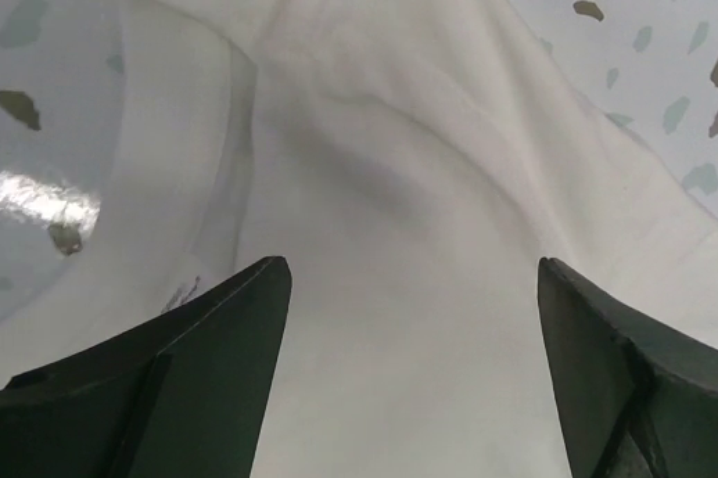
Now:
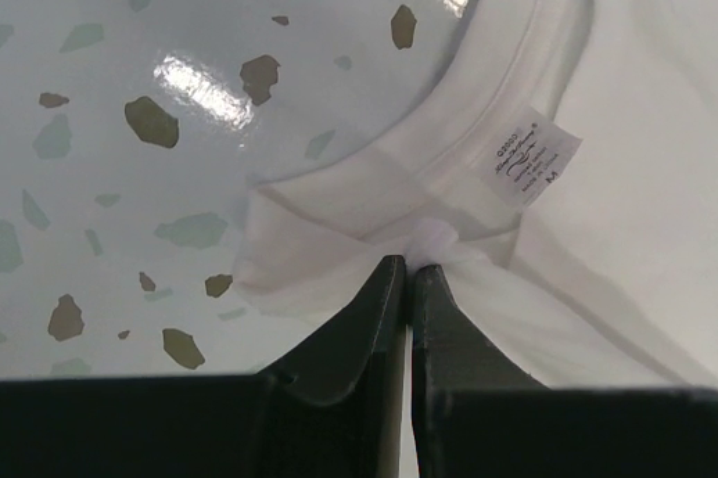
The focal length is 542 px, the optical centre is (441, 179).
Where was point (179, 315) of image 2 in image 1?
out of view
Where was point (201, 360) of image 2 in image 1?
out of view
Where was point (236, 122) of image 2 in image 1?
out of view
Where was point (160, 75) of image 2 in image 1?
out of view
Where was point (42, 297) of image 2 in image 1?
out of view
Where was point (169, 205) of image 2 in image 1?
out of view
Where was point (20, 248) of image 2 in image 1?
out of view
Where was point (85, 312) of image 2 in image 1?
out of view
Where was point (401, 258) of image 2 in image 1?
on the gripper
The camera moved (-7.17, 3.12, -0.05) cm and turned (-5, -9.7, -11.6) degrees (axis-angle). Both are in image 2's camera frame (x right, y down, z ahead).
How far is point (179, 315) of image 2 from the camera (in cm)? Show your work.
Same point in image 1: out of view, so can't triangulate
Depth: about 20.6 cm
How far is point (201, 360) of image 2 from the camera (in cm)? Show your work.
Same point in image 1: out of view, so can't triangulate
Depth: about 21.5 cm
